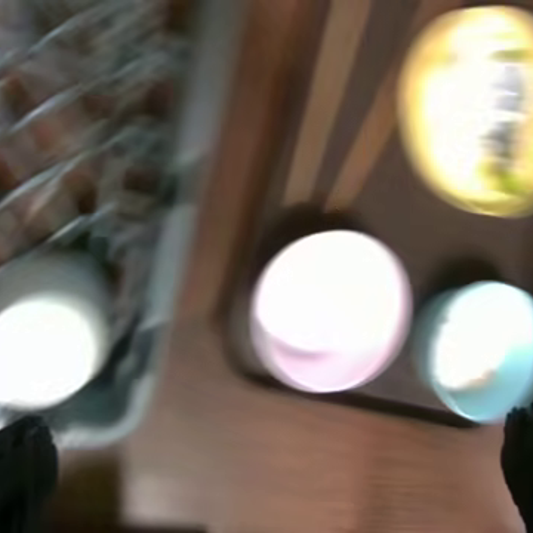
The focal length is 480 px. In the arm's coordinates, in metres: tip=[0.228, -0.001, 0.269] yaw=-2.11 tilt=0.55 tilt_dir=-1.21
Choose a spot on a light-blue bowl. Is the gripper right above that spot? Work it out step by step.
Light-blue bowl: at (483, 401)
Going straight down, the gripper lands at: (151, 317)
Error right in the picture ≈ 0.308 m
Error up in the picture ≈ -0.099 m
Picture right, in the arm's axes = (cos(yaw), sin(yaw)) = (cos(-2.11), sin(-2.11)) = (-0.513, -0.858)
Picture up, in the arm's axes = (-sin(yaw), cos(yaw)) = (0.858, -0.513)
Move = error right × picture right + error up × picture up = 0.308 × (-0.513, -0.858) + (-0.099) × (0.858, -0.513) = (-0.243, -0.213) m
New position = tip + move = (0.228, -0.001) + (-0.243, -0.213) = (-0.015, -0.214) m
Distance to move = √((-0.243)² + (-0.213)²) = 0.323 m
Lined up (within 0.02 m)? 0.323 ≥ 0.02, so no
